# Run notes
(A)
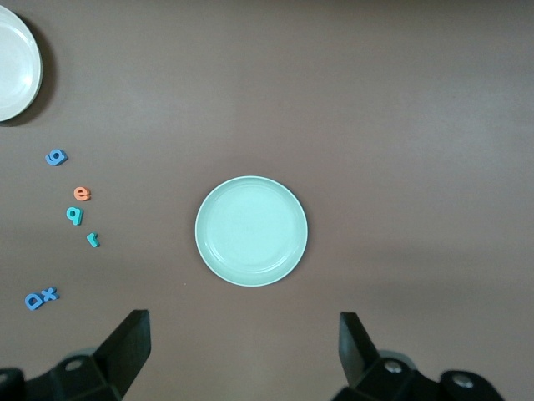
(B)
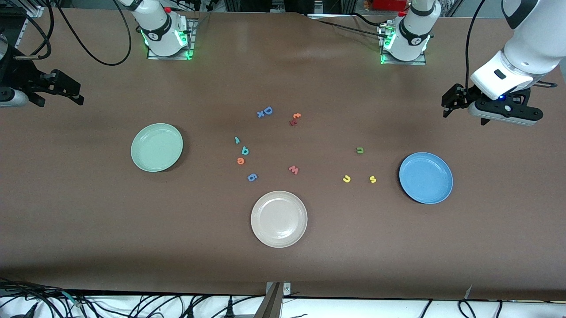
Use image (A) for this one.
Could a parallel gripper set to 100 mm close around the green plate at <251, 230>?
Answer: no
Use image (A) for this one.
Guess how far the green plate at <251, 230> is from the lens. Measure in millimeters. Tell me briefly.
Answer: 591 mm from the camera.
